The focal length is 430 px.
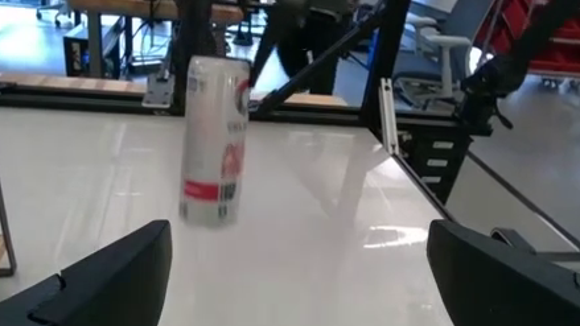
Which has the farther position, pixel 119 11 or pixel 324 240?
pixel 119 11

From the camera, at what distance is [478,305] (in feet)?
0.292

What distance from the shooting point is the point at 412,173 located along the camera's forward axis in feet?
2.501

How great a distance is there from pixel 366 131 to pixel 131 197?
1.743ft

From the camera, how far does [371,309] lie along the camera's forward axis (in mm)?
455

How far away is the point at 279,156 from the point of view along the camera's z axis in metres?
0.739

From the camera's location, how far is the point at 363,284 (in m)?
0.487

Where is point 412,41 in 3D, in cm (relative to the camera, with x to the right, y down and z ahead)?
(104.8, -104.5, 375.0)

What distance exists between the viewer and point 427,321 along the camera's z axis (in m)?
0.453

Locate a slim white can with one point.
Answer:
(216, 140)

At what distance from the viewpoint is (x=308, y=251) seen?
52.3 centimetres

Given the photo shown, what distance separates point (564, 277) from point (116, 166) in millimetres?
616

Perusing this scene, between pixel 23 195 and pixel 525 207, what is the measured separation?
258.5cm

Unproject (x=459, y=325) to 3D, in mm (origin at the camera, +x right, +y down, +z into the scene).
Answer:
(37, 36, 97)

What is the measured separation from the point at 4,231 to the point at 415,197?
56.1cm

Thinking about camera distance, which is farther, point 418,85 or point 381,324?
point 418,85

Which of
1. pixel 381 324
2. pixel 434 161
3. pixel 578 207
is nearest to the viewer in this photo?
pixel 381 324

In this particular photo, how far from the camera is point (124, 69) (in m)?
2.811
